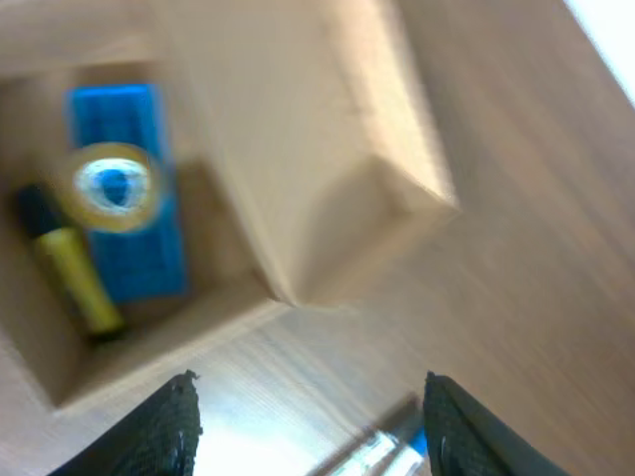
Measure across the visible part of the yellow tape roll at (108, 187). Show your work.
Real size ≈ 5.5 cm
Edges: (109, 143), (109, 231)
Size in pixels = 231 - 143 = 88 px
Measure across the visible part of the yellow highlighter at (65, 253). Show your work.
Real size ≈ 11.7 cm
Edges: (22, 188), (118, 334)
Size in pixels = sqrt((118 - 22)^2 + (334 - 188)^2) = 175 px
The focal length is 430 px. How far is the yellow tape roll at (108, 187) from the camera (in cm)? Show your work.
Distance = focal length * real size / size in pixels = 430 * 5.5 / 88 = 26.9 cm
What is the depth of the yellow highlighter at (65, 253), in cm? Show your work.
Distance = focal length * real size / size in pixels = 430 * 11.7 / 175 = 28.7 cm
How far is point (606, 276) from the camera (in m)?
0.446
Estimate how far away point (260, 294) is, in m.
0.275
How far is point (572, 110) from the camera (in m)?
0.407
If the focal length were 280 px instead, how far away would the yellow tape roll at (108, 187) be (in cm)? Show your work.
Distance = focal length * real size / size in pixels = 280 * 5.5 / 88 = 17.5 cm
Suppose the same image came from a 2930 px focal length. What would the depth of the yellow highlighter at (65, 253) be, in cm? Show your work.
Distance = focal length * real size / size in pixels = 2930 * 11.7 / 175 = 195.9 cm
